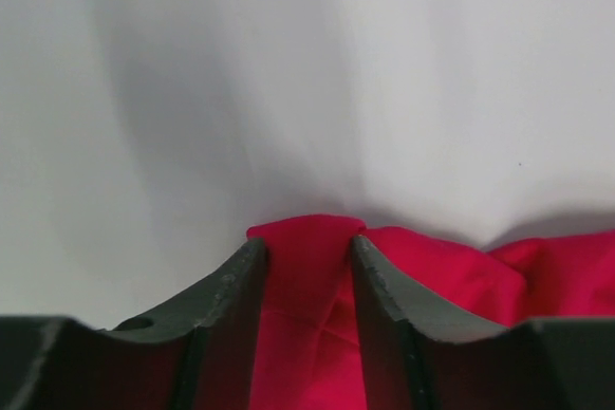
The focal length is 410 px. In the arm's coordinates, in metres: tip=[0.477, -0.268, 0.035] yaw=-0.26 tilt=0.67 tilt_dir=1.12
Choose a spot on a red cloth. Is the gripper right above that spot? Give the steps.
Red cloth: at (305, 292)
Where the gripper would land: (305, 246)
Offset right in the image ≈ 0.000 m
Offset up in the image ≈ -0.016 m
Image right, in the arm's axes = (cos(yaw), sin(yaw)) = (cos(-0.26), sin(-0.26)) = (0.966, -0.257)
Image up, in the arm's axes = (-sin(yaw), cos(yaw)) = (0.257, 0.966)
Move = offset right × image right + offset up × image up = 0.000 × (0.966, -0.257) + (-0.016) × (0.257, 0.966) = (-0.004, -0.015) m
Target = tip + move = (0.477, -0.268) + (-0.004, -0.015) = (0.473, -0.283) m
Length of the move = √((-0.004)² + (-0.015)²) = 0.016 m
Lined up (within 0.02 m)? 0.016 < 0.02, so yes
